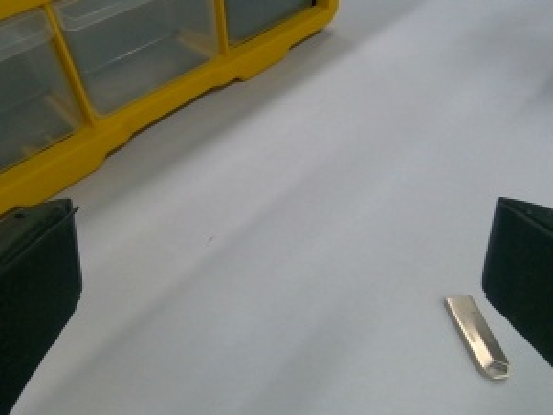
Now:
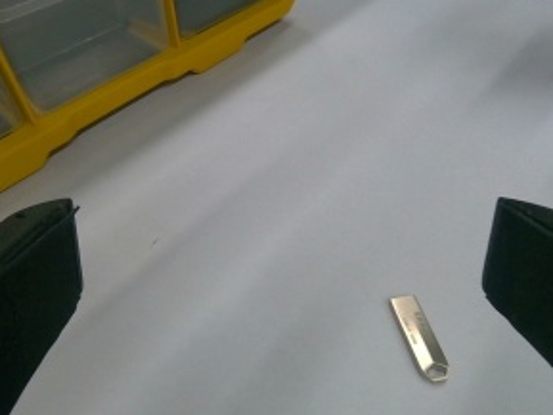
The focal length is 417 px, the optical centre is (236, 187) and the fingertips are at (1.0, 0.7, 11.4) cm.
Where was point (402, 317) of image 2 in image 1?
[458, 315]
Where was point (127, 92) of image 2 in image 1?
[178, 98]
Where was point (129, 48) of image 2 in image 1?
[178, 56]
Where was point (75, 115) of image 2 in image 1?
[131, 119]
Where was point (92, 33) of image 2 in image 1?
[144, 42]
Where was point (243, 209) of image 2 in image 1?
[294, 210]
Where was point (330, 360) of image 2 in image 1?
[388, 356]
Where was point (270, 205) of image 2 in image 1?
[321, 206]
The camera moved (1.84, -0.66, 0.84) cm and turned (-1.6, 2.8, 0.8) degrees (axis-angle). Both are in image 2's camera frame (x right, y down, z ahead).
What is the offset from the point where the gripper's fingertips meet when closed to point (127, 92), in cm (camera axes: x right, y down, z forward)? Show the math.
Match in image 1: (178, 98)
Lens distortion: small
Without the rotation = (178, 98) rotated by (1.6, -2.8, -0.8) degrees = (155, 86)
Parallax in x = 155 - 127 = 28 px
Pixels from centre = 155 - 236 = -81 px
Depth = (focal length * move right - pixels from centre * move ahead) / parallax = (417 * 1.84 - (-81) * 0.84) / 28 = (767.28 - (-68.04)) / 28 = 835.32 / 28 = 29.8 cm
Right of the camera = (x - centre x) * depth / focal length = (127 - 236) * 29.8 / 417 = -7.8 cm
Down from the camera = (y - centre y) * depth / focal length = (92 - 187) * 29.8 / 417 = -6.8 cm
Offset = (right, down, depth) - fingertips = (-7.8, -6.8, 29.8) - (1.0, 0.7, 11.4) = (-8.8, -7.5, 18.4) cm
Between the fingers? no
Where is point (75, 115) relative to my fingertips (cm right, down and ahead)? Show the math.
Match in image 1: (131, 119)
Lens distortion: small
Without the rotation = (131, 119) rotated by (1.6, -2.8, -0.8) degrees = (107, 108)
Parallax in x = 107 - 75 = 32 px
Pixels from centre = 107 - 236 = -129 px
Depth = (focal length * move right - pixels from centre * move ahead) / parallax = (417 * 1.84 - (-129) * 0.84) / 32 = (767.28 - (-108.36)) / 32 = 875.64 / 32 = 27.4 cm
Right of the camera = (x - centre x) * depth / focal length = (75 - 236) * 27.4 / 417 = -10.6 cm
Down from the camera = (y - centre y) * depth / focal length = (115 - 187) * 27.4 / 417 = -4.7 cm
Offset = (right, down, depth) - fingertips = (-10.6, -4.7, 27.4) - (1.0, 0.7, 11.4) = (-11.6, -5.4, 16.0) cm
Between the fingers? no
